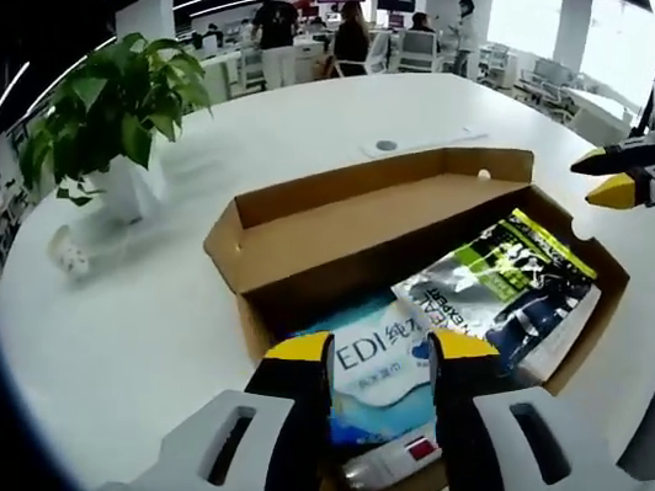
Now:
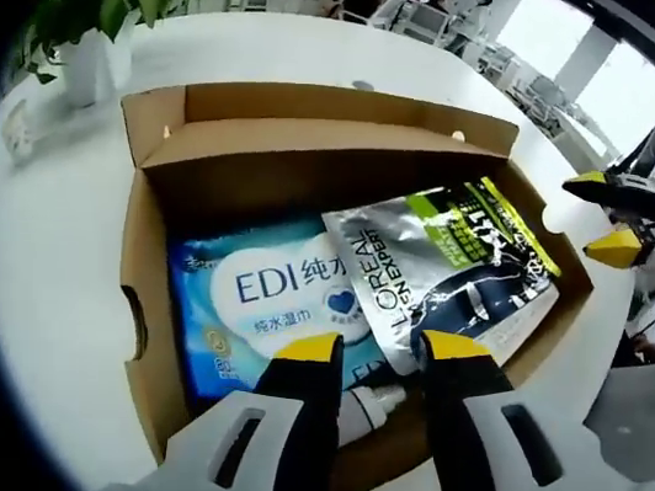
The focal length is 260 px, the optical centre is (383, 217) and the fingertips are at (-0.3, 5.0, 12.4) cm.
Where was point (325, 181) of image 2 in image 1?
[386, 257]
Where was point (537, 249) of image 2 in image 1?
[573, 260]
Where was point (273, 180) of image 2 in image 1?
[345, 269]
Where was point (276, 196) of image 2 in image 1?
[350, 280]
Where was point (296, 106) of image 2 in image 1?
[339, 190]
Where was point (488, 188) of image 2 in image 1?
[520, 219]
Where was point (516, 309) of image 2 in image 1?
[561, 319]
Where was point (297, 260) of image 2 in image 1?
[380, 327]
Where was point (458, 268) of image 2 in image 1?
[508, 301]
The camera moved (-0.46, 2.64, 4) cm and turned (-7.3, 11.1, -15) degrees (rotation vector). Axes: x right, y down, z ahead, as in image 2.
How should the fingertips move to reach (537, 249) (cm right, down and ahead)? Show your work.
In image 1: (573, 260)
Lens distortion: too large to triangulate
Depth by eye ≈ 18.9 cm
Right of the camera ≈ 12.9 cm
Down from the camera ≈ 2.6 cm
From the fingertips = (right, down, depth) − fingertips = (12.9, 2.6, 18.9) − (-0.3, 5.0, 12.4) = (13.2, -2.4, 6.5) cm
Would closing now pinch that exact spot? no
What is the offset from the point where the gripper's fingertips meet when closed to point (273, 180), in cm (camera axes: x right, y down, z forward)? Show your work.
In image 1: (345, 269)
Lens distortion: too large to triangulate
Depth by eye ≈ 13.6 cm
Right of the camera ≈ -6.1 cm
Down from the camera ≈ -2.1 cm
From the fingertips = (right, down, depth) − fingertips = (-6.1, -2.1, 13.6) − (-0.3, 5.0, 12.4) = (-5.8, -7.1, 1.2) cm
Would closing now pinch that exact spot? no
